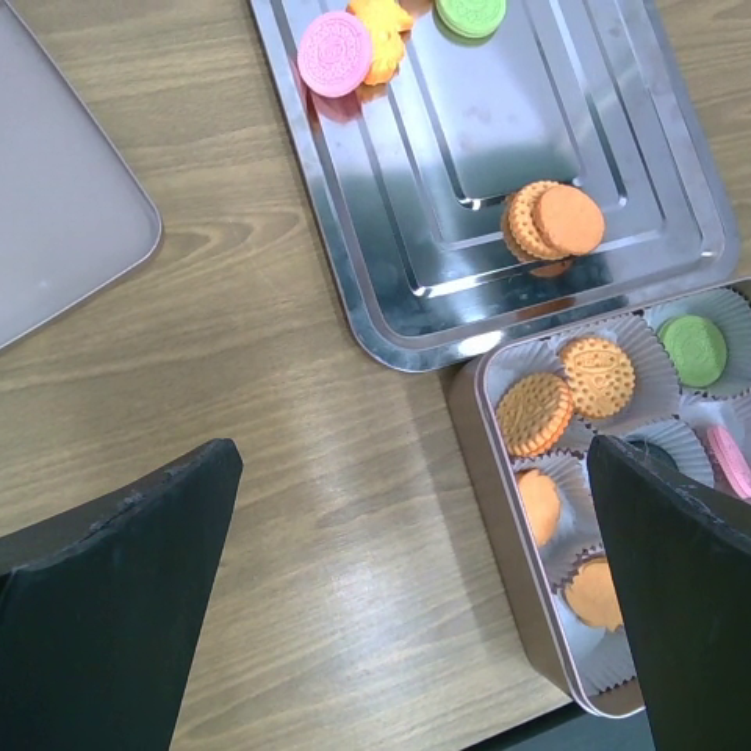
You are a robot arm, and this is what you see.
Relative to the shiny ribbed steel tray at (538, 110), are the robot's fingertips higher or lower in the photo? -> lower
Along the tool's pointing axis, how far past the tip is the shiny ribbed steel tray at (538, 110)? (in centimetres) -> 29.8
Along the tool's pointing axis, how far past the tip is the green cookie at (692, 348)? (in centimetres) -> 17.1
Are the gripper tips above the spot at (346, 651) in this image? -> yes
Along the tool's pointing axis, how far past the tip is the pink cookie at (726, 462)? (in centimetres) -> 10.2
